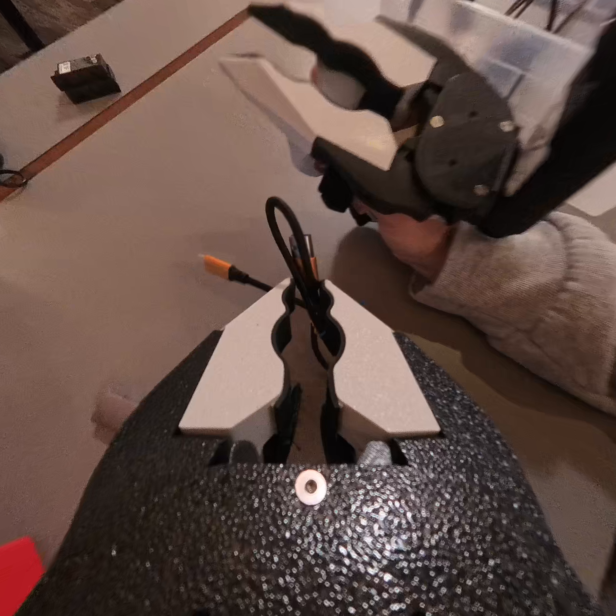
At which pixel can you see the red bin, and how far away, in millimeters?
(16, 573), 152 millimeters

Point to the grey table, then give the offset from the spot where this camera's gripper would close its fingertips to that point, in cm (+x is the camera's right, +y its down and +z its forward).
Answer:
(133, 233), offset (-16.9, -5.7, 9.8)

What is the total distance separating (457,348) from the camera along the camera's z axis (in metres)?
0.214

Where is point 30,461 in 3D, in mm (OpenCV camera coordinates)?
(-201, 111, 187)

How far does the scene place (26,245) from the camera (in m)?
0.245

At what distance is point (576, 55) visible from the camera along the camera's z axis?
18.3cm

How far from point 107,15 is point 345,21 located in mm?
334

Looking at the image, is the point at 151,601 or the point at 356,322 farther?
the point at 356,322

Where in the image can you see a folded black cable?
(283, 226)

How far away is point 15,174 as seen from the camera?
26.9 centimetres

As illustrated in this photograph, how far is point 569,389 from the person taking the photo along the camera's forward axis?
7.38 inches

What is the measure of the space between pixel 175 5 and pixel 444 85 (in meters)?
0.473

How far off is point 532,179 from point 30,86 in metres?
0.531

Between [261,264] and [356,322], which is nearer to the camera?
[356,322]

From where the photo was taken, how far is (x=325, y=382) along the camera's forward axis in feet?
0.673

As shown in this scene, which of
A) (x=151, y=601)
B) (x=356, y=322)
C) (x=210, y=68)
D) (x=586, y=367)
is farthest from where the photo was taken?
(x=210, y=68)

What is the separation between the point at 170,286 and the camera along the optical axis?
0.232 metres

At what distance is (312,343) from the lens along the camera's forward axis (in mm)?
214

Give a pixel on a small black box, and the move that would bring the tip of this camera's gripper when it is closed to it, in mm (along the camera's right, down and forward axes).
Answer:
[85, 78], offset (-253, -245, 142)

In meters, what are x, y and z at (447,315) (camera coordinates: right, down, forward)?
(0.120, 0.006, 0.223)

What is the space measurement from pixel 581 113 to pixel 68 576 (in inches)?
7.08
